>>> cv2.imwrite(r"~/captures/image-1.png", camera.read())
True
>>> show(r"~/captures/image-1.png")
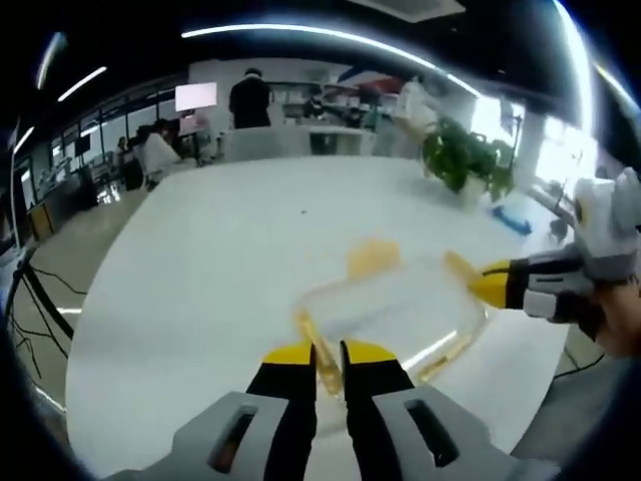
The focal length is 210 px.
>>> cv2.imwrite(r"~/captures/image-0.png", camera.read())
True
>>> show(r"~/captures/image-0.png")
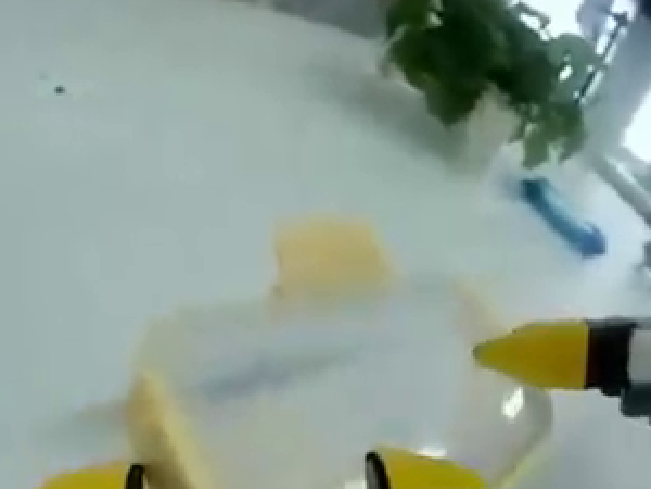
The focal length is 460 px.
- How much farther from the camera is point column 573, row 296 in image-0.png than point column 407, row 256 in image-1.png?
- 134 mm.
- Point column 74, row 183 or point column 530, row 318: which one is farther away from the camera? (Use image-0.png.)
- Point column 530, row 318.
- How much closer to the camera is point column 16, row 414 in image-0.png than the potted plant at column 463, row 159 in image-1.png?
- 364 mm.
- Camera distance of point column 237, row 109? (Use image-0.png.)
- Approximately 487 mm.
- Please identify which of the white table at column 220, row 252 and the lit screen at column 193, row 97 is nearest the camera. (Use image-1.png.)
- The white table.
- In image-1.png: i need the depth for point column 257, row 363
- Approximately 201 mm.
